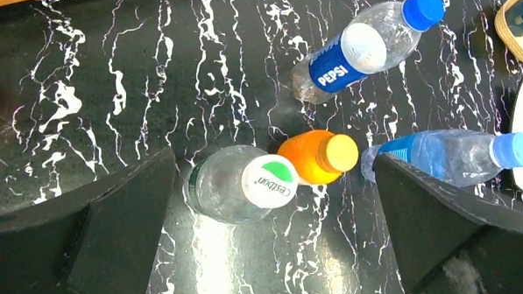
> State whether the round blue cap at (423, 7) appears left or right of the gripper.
right
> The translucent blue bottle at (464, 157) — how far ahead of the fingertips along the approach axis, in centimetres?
10.4 centimetres
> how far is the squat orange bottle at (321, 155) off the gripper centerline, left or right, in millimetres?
right by 43 millimetres
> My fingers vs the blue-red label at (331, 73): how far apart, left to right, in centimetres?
right by 5.6 centimetres
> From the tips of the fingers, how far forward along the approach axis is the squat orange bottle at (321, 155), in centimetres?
11.2 centimetres
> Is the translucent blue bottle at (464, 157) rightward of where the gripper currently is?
yes
